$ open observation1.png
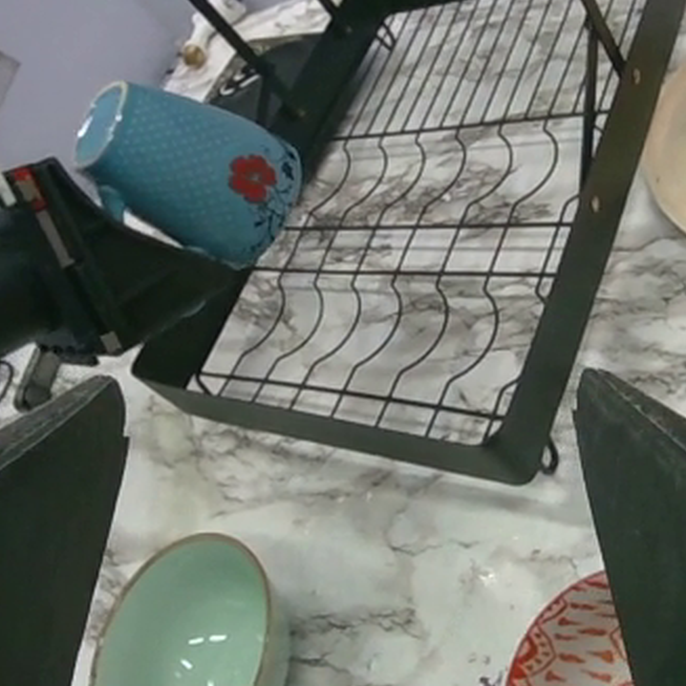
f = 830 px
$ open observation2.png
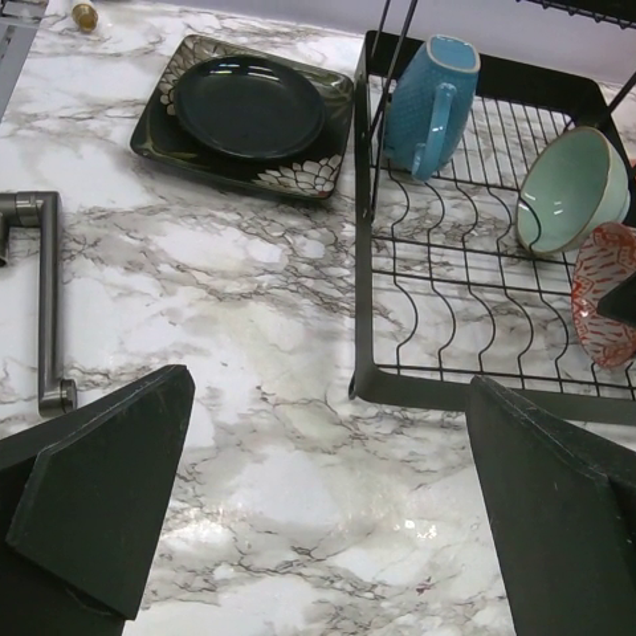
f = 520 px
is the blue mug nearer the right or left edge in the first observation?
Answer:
Left.
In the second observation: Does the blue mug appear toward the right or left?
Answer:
Right.
